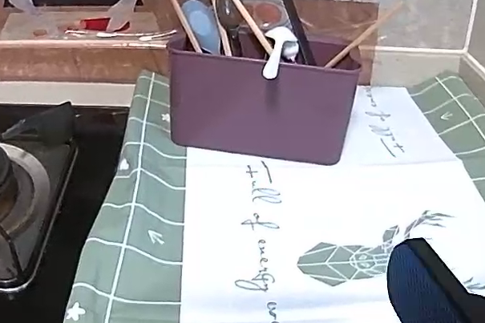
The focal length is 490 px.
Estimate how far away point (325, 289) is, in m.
0.34
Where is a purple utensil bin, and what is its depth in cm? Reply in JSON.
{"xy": [293, 115], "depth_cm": 46.8}
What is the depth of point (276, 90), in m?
0.46
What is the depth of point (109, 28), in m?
0.63
